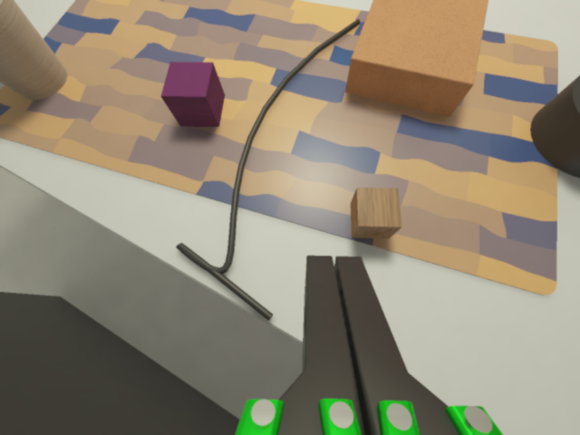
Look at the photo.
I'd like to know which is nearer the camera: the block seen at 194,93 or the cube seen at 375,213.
cube
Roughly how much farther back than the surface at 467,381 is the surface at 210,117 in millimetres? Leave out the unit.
78
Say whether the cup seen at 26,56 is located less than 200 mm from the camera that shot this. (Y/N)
N
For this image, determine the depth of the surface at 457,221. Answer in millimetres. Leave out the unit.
256
